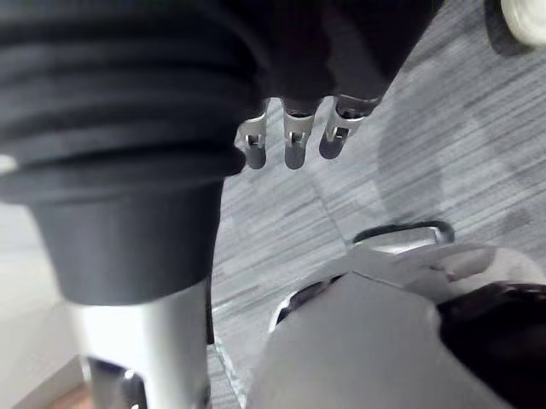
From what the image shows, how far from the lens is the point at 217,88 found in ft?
0.16

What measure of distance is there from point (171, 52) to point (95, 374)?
7.6 centimetres

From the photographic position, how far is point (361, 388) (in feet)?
0.31

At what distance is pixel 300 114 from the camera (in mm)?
126

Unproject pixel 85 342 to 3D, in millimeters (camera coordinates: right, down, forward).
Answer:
(-45, 32, 64)

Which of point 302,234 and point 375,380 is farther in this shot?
point 302,234

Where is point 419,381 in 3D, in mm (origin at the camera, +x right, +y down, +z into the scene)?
(53, 58, 89)

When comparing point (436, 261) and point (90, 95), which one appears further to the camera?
point (436, 261)

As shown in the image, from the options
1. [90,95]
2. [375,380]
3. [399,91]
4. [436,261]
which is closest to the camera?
[90,95]

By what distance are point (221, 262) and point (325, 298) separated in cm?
54.3

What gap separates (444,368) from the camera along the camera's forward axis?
9.0cm

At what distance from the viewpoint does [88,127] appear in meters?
0.04

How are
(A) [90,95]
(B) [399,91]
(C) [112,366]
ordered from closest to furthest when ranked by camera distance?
(A) [90,95]
(C) [112,366]
(B) [399,91]

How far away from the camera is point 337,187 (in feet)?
1.76

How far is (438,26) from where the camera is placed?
1.481 ft

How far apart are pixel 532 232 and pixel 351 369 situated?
20.81 inches

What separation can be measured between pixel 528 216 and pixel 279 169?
452mm

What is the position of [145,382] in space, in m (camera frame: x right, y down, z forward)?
(-0.031, 0.043, 0.066)

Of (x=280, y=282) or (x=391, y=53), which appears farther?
(x=280, y=282)

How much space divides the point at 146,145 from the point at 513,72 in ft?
2.02

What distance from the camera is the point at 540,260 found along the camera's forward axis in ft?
1.40

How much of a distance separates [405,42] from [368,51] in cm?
1.2

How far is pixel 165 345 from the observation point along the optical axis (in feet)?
0.22
